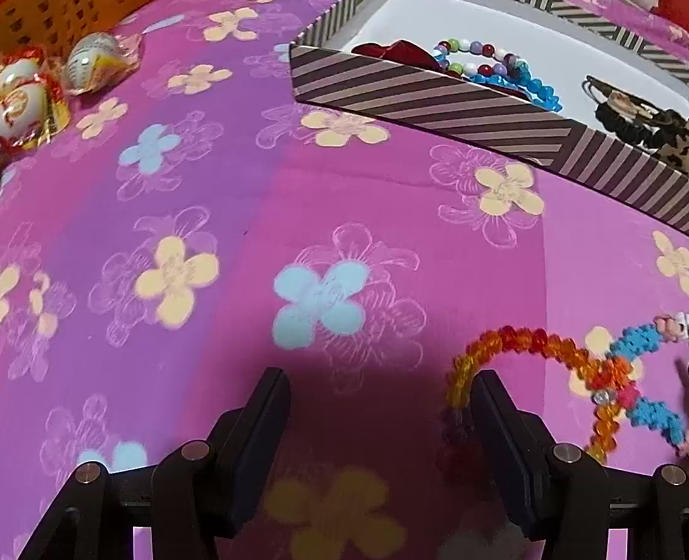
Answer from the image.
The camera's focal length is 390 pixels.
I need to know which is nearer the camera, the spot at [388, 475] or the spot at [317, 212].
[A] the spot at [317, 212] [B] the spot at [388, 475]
B
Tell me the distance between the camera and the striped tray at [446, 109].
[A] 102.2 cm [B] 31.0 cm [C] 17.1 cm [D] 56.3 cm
C
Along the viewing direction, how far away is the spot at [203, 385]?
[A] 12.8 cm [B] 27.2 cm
A
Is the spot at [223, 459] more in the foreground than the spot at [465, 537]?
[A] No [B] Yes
B
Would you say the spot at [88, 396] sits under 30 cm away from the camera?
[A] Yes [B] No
A
